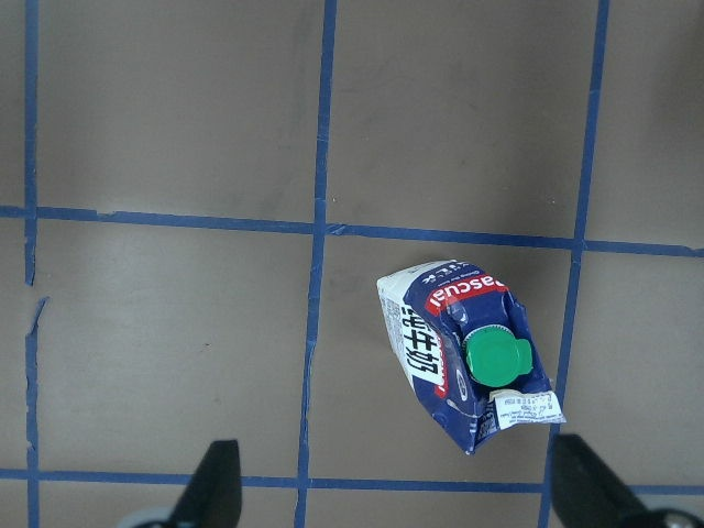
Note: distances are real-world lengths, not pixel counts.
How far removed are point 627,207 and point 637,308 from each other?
3.71 inches

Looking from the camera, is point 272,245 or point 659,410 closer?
point 272,245

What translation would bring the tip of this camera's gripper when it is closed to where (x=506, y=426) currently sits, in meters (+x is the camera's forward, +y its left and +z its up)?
(0.104, -0.067, -0.025)

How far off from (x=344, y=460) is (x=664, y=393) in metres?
0.309

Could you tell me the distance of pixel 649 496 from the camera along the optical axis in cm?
49.6

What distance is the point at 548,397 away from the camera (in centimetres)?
26.7

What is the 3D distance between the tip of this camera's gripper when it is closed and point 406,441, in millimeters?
331

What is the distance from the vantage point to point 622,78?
442 millimetres

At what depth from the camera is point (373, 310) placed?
0.454 m

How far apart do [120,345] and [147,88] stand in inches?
8.64

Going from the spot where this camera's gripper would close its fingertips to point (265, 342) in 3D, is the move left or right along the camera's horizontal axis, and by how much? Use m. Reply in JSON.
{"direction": "left", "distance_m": 0.090}

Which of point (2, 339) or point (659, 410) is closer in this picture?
point (2, 339)

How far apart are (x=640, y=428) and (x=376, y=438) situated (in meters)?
0.253

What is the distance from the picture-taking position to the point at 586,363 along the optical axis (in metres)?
0.474

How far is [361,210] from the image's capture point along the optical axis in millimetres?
442

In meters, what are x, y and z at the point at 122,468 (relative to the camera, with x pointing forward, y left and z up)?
(0.457, 0.207, -0.182)

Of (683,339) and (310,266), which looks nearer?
(310,266)

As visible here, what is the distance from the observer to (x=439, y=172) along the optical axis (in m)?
0.442

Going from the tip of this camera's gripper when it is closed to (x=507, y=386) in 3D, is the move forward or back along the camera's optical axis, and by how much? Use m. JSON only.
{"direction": "forward", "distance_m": 0.118}

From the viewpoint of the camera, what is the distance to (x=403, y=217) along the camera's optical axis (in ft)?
1.461

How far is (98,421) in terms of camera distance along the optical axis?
0.451 meters

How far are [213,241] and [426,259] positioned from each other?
18.5cm

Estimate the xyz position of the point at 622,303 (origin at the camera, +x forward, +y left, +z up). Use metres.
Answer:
(0.468, -0.247, -0.034)

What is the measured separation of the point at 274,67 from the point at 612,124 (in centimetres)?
29.6

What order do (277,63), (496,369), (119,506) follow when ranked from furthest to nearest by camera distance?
(119,506) > (277,63) > (496,369)

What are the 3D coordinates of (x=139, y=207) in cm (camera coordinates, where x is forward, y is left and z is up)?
(43.1, 18.1, 4.9)

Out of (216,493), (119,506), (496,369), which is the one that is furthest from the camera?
(119,506)
